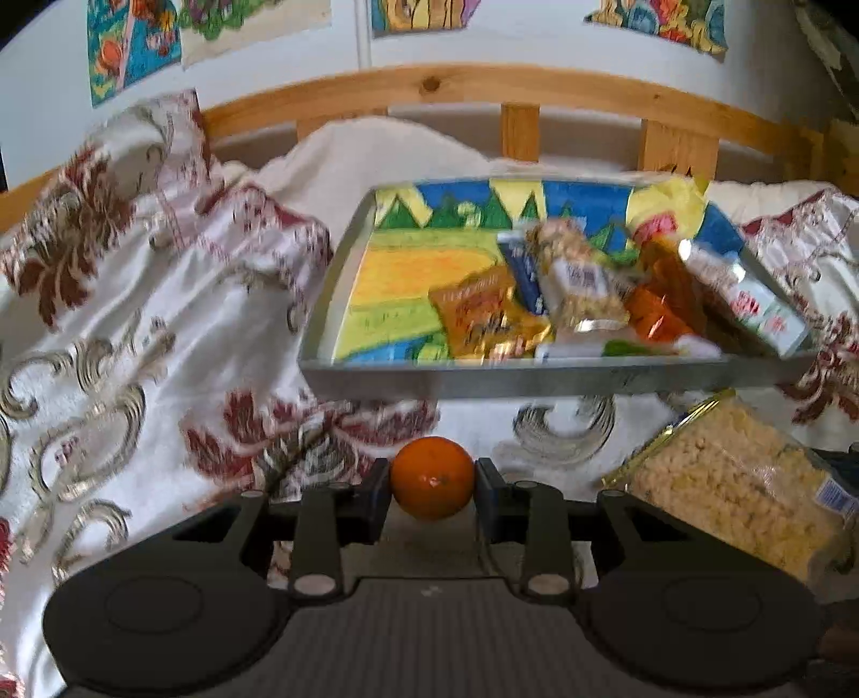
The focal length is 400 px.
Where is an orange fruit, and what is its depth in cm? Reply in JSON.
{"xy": [432, 485], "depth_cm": 13.6}
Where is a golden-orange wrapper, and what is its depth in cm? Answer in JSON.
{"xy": [477, 311], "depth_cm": 25.7}
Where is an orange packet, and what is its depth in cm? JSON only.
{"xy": [657, 314], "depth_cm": 21.2}
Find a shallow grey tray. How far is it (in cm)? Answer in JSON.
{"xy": [537, 376], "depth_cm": 20.7}
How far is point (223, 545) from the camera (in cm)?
6.6
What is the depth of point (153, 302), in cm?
24.6
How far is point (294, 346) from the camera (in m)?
0.269
